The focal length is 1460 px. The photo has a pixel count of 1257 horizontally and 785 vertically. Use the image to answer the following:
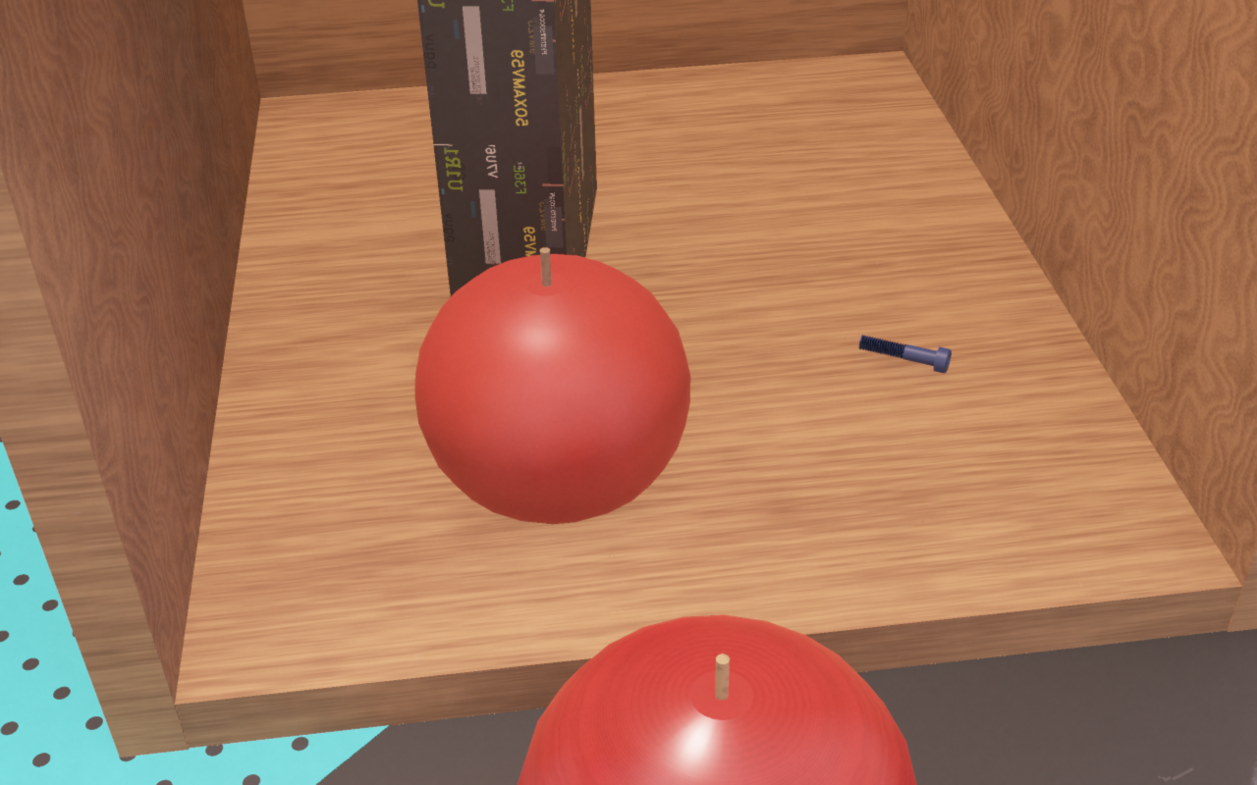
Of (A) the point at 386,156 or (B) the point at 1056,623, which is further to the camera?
(A) the point at 386,156

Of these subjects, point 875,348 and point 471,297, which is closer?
point 471,297

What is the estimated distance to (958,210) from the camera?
52.4 cm

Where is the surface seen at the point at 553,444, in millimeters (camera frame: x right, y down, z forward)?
(-18, 13, 359)

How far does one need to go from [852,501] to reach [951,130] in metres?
0.221

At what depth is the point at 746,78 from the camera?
0.608 meters

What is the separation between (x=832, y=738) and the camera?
10.82 inches

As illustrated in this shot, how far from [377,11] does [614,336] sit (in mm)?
278

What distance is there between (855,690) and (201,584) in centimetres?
18.4

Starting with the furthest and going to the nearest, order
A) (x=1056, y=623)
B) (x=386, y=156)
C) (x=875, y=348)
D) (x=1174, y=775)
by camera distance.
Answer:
(x=386, y=156)
(x=875, y=348)
(x=1056, y=623)
(x=1174, y=775)

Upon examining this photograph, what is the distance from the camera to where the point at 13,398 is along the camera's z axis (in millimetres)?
292

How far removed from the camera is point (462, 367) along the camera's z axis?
363mm

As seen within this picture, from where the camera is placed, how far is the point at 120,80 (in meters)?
0.358

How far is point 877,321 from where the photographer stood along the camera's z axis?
47.2cm

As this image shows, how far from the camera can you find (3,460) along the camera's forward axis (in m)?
0.451

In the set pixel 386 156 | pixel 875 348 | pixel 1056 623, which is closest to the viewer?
pixel 1056 623

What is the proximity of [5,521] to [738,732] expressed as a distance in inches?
10.18

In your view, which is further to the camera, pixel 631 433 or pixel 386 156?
pixel 386 156

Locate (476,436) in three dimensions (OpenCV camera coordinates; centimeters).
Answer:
(-3.8, 1.1, 36.3)

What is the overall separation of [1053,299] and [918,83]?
156 mm

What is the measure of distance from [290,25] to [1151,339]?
0.354m

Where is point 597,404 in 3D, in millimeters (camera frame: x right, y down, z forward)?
(-8, 3, 359)

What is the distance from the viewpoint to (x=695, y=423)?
43.3 centimetres
